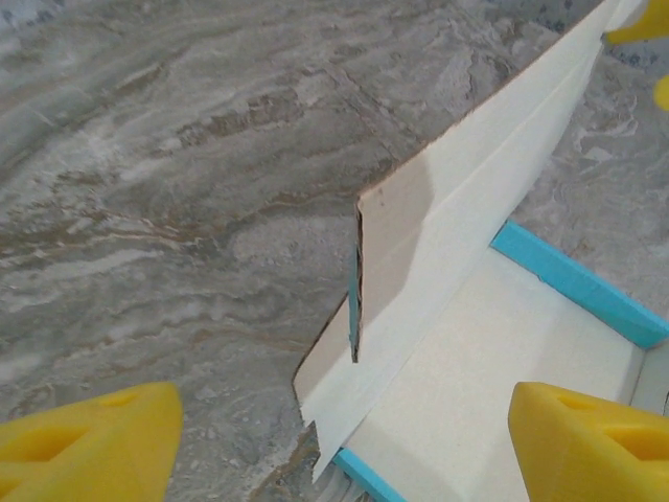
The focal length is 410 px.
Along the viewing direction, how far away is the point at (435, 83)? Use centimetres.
43.4 cm
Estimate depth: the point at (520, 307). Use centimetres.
28.8 cm
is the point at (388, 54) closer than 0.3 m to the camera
no
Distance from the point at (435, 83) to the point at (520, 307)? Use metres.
0.264 m
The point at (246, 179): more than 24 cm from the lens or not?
yes
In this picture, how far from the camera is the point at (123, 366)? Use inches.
8.8 in
